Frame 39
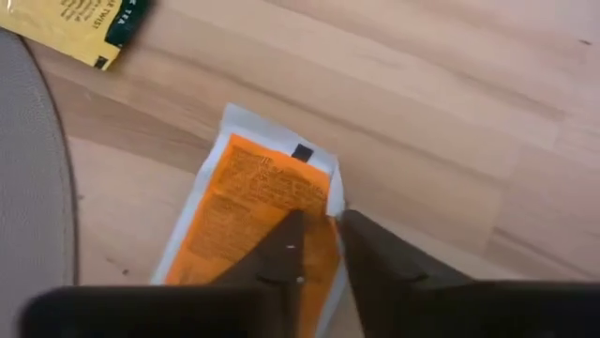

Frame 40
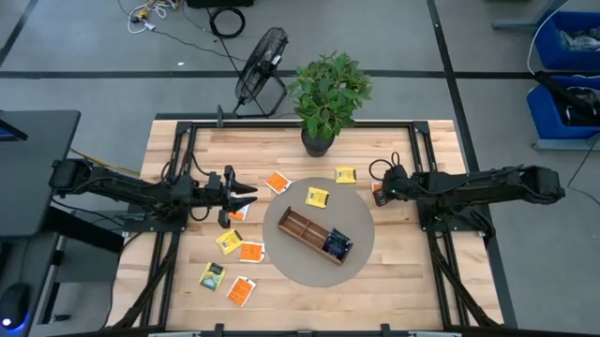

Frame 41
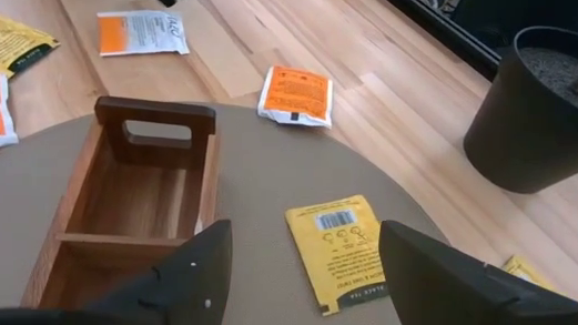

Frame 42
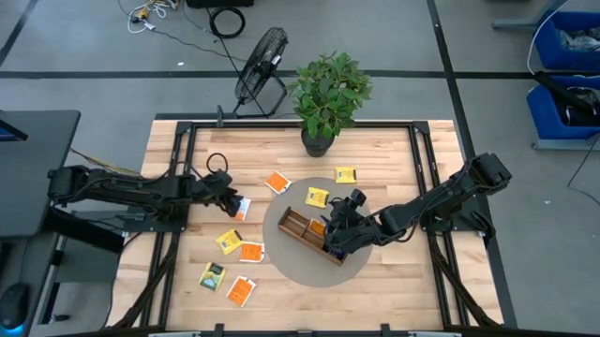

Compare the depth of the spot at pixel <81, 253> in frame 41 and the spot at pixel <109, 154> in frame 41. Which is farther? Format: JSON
{"value": "spot at pixel <109, 154> in frame 41"}

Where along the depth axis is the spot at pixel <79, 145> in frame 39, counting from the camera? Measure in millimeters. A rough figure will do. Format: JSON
{"value_mm": 119}

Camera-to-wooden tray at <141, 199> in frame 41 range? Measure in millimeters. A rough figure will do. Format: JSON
{"value_mm": 233}

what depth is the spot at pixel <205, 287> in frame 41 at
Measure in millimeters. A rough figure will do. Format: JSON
{"value_mm": 74}

